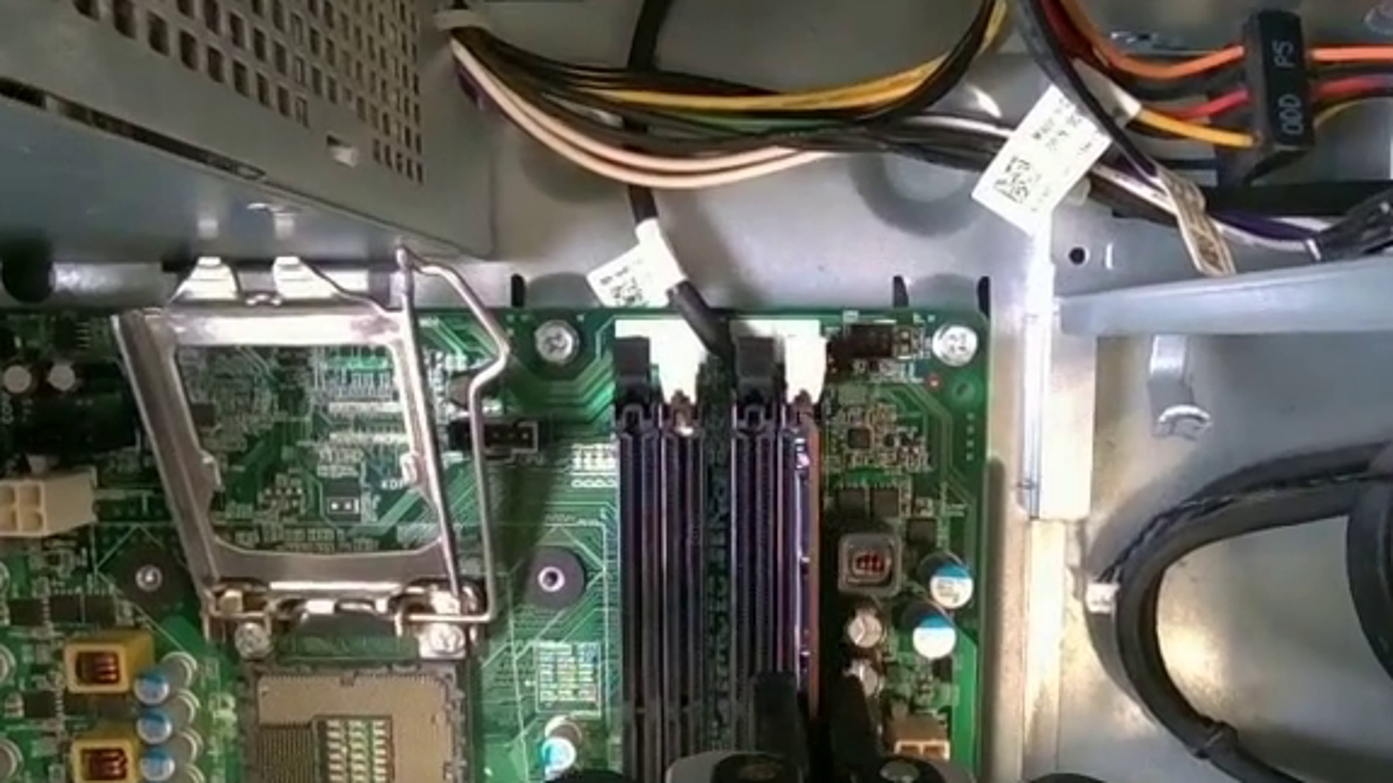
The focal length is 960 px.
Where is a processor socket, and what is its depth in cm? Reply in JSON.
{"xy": [354, 750], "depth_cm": 17.9}
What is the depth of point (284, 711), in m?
0.176
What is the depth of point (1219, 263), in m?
0.139
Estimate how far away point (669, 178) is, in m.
0.169
